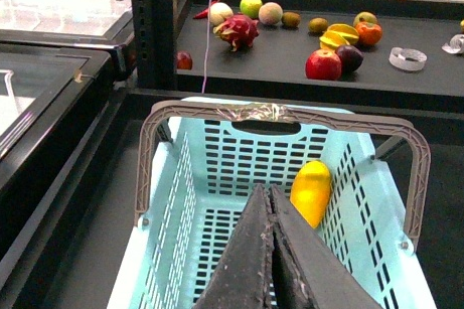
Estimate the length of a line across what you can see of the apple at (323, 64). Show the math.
True span ≈ 9.6 cm
Edge pixels: (305, 64), (341, 64)
Span in pixels = 341 − 305 = 36 px
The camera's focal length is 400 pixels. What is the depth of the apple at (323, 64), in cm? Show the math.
Distance = focal length × true span / span in pixels = 400 × 9.6 / 36 = 106.7 cm
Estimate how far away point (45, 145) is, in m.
0.611
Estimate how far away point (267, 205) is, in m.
0.089
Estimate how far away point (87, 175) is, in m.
0.690
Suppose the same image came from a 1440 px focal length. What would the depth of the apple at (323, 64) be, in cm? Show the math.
Distance = focal length × true span / span in pixels = 1440 × 9.6 / 36 = 384.0 cm
